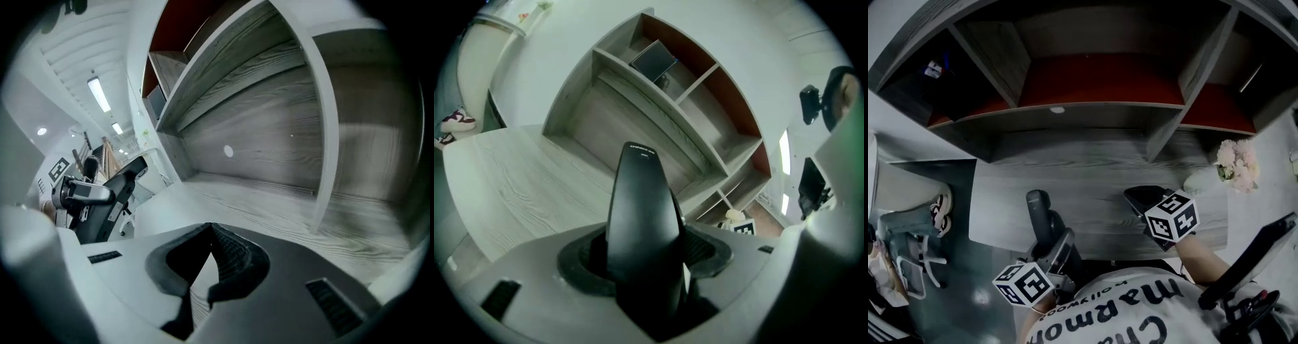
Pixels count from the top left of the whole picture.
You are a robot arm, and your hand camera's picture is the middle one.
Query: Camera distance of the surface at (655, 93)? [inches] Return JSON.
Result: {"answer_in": 9.2}
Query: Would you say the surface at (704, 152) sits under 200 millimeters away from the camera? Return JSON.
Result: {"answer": false}
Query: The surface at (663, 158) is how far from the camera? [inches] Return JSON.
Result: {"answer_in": 16.9}
